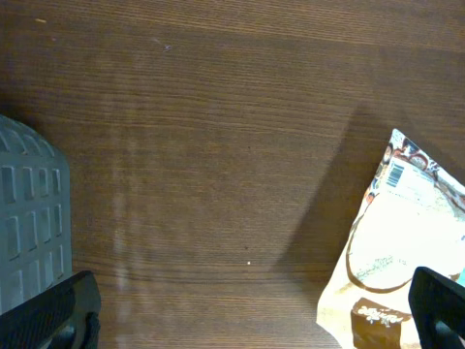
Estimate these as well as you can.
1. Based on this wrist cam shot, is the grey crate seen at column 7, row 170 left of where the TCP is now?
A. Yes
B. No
A
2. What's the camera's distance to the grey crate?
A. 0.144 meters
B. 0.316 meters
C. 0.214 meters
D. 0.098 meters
C
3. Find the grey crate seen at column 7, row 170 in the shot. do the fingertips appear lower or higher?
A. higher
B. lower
B
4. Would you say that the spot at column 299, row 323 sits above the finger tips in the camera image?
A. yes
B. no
B
